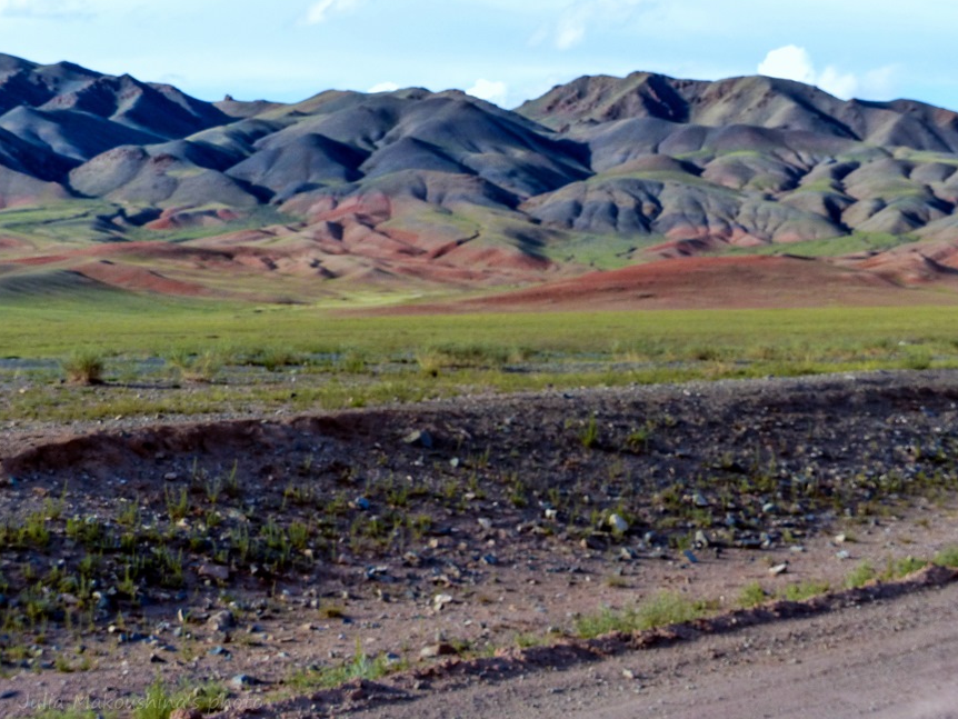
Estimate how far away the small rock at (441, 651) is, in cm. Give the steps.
Opposite edges: (419, 654), (457, 649)
Physical span: about 31.0 cm
Apparent span = sqrt((457 - 419)^2 + (654 - 649)^2) = 38 px
Focal length: about 1310 px
Distance = focal length * physical span / apparent span = 1310 * 31.0 / 38 = 1068.7 cm
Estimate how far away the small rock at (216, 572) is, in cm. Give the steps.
Opposite edges: (198, 568), (230, 575)
Physical span: about 31.3 cm
Apparent span = sqrt((230 - 198)^2 + (575 - 568)^2) = 33 px
Distance = focal length * physical span / apparent span = 1310 * 31.3 / 33 = 1242.5 cm
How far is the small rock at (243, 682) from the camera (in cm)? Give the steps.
Opposite edges: (230, 684), (259, 679)
Physical span: about 22.1 cm
Apparent span = sqrt((259 - 230)^2 + (684 - 679)^2) = 29 px
Distance = focal length * physical span / apparent span = 1310 * 22.1 / 29 = 998.3 cm
